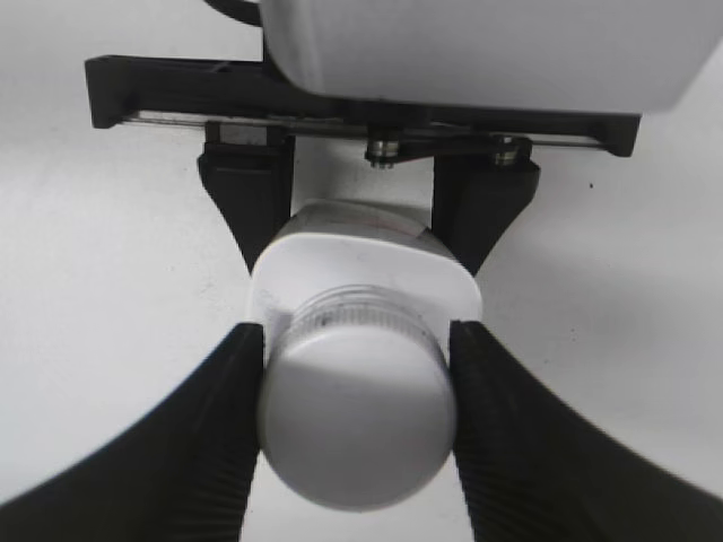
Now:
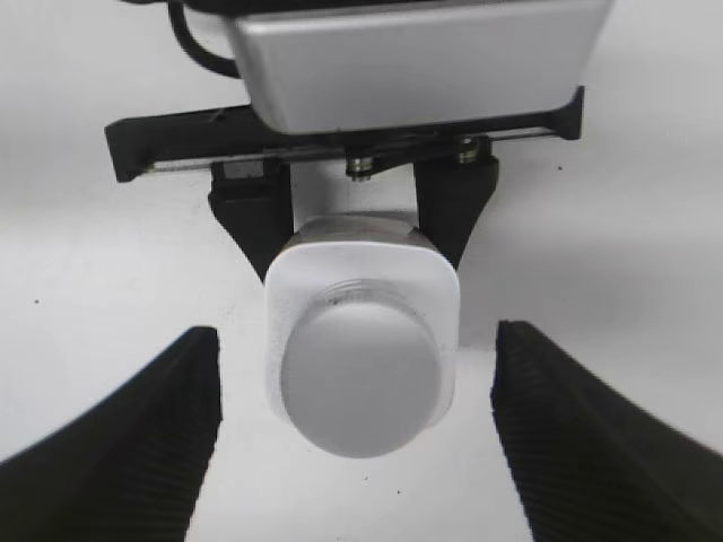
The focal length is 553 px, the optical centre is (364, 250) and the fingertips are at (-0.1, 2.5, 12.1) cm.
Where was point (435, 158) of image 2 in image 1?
[465, 155]
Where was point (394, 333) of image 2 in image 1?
[408, 365]
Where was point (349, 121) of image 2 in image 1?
[397, 89]
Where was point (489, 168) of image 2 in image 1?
[529, 175]
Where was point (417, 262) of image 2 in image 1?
[439, 275]
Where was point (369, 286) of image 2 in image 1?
[381, 296]
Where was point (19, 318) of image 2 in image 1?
out of view
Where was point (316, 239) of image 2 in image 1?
[321, 229]
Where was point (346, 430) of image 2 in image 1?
[330, 477]
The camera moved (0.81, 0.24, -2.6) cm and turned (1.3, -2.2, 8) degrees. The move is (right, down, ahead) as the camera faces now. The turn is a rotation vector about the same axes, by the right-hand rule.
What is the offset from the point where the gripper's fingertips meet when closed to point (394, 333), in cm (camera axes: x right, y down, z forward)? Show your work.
Match in image 1: (408, 365)
Lens distortion: small
Without the rotation = (408, 365) rotated by (-1.3, 2.2, -8) degrees = (446, 370)
Disparity in x = 446 - 394 = 52 px
Pixels from centre = 446 - 364 = 82 px
Depth = (focal length · move right - pixels from centre · move ahead) / disparity = (553 · 0.81 - 82 · (-2.6)) / 52 = (447.93 - (-213.2)) / 52 = 661.13 / 52 = 12.7 cm
Right of the camera = (x - centre x) · depth / focal length = (394 - 364) · 12.7 / 553 = 0.7 cm
Down from the camera = (y - centre y) · depth / focal length = (333 - 250) · 12.7 / 553 = 1.9 cm
From the fingertips = (right, down, depth) - fingertips = (0.7, 1.9, 12.7) - (-0.1, 2.5, 12.1) = (0.8, -0.6, 0.6) cm
Between the fingers? maybe
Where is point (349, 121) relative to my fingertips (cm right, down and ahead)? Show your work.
Match in image 1: (397, 89)
Lens distortion: small
Without the rotation = (397, 89) rotated by (-1.3, 2.2, -8) degrees = (396, 98)
Disparity in x = 396 - 349 = 47 px
Pixels from centre = 396 - 364 = 32 px
Depth = (focal length · move right - pixels from centre · move ahead) / disparity = (553 · 0.81 - 32 · (-2.6)) / 47 = (447.93 - (-83.2)) / 47 = 531.13 / 47 = 11.3 cm
Right of the camera = (x - centre x) · depth / focal length = (349 - 364) · 11.3 / 553 = -0.3 cm
Down from the camera = (y - centre y) · depth / focal length = (121 - 250) · 11.3 / 553 = -2.6 cm
From the fingertips = (right, down, depth) - fingertips = (-0.3, -2.6, 11.3) - (-0.1, 2.5, 12.1) = (-0.2, -5.1, -0.8) cm
Between the fingers? no
